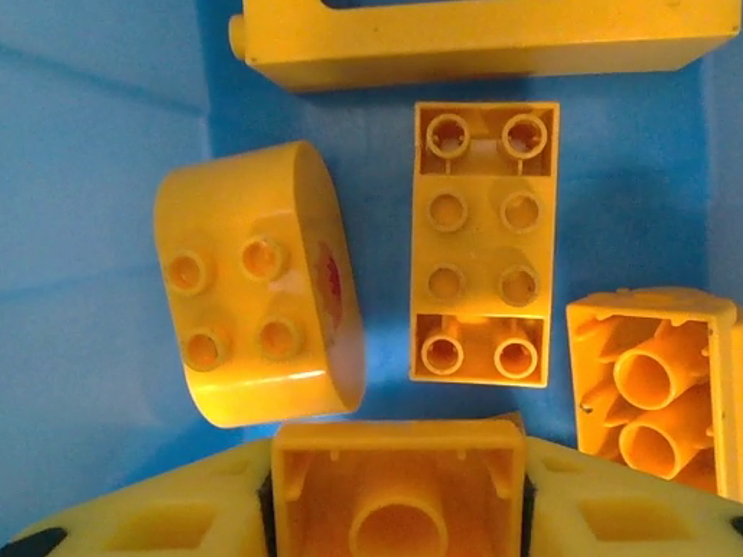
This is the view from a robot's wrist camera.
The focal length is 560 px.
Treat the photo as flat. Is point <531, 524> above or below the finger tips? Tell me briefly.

Point <531, 524> appears below the finger tips in the photo.

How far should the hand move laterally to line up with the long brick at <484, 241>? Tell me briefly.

Roughly 2.0 centimetres to the right.

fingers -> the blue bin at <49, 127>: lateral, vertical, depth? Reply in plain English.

Estimate: 6.0 centimetres to the left, 5.0 centimetres up and 2.6 centimetres forward.

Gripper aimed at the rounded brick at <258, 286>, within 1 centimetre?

no

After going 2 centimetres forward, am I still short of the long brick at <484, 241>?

yes

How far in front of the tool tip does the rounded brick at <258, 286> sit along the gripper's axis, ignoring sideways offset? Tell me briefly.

Roughly 3.0 centimetres ahead of the tips.

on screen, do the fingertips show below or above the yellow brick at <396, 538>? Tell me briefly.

The fingertips appear above the yellow brick at <396, 538> in the image.

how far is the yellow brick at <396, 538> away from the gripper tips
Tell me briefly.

Close to 1.7 centimetres.

